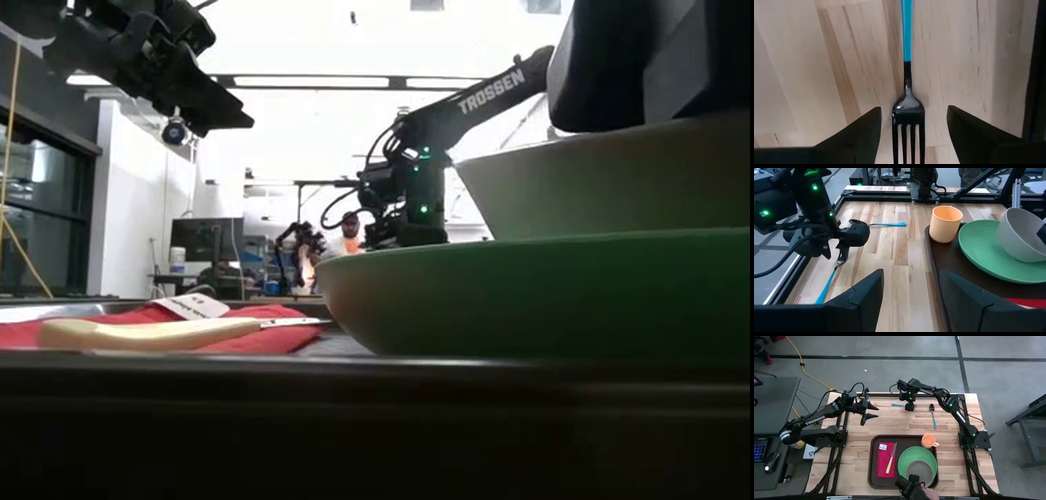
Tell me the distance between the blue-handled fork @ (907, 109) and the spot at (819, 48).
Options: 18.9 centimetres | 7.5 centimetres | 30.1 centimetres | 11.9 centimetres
7.5 centimetres
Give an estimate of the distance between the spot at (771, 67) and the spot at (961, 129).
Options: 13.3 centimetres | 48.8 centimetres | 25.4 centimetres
13.3 centimetres
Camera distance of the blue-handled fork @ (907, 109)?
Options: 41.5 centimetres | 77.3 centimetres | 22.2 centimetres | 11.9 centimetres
11.9 centimetres
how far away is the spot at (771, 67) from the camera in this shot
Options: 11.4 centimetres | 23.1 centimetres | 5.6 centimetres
11.4 centimetres
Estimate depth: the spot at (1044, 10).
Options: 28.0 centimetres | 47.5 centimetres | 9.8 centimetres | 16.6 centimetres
9.8 centimetres
